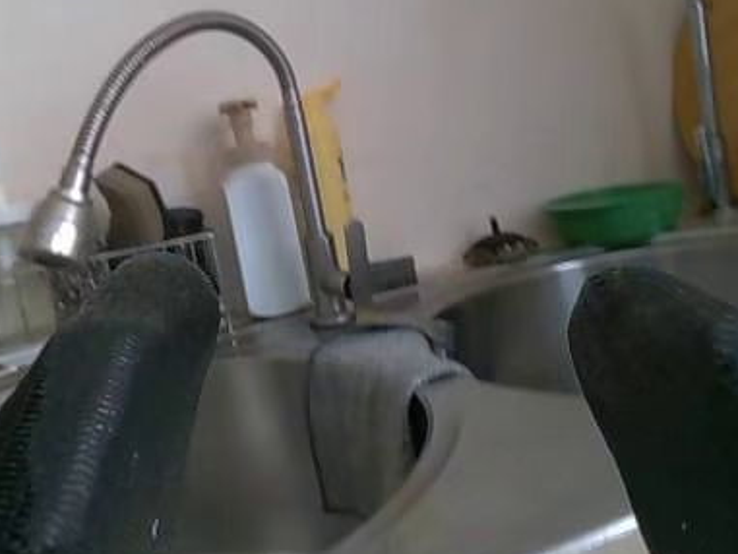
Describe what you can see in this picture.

Two dark gripper fingers reach in over a metal sink, with a grey cloth draped over the divider between its basins. Behind it are a flexible metal faucet, a white pump bottle, a yellow packet and a wire rack. A green bowl sits farther to the right, against a pale wall.

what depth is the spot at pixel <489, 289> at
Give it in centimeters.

70.4 centimetres

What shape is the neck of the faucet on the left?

It rises and bends over in a high arch, like an upside-down U.

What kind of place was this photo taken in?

At a kitchen sink

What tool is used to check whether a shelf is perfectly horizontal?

A spirit level

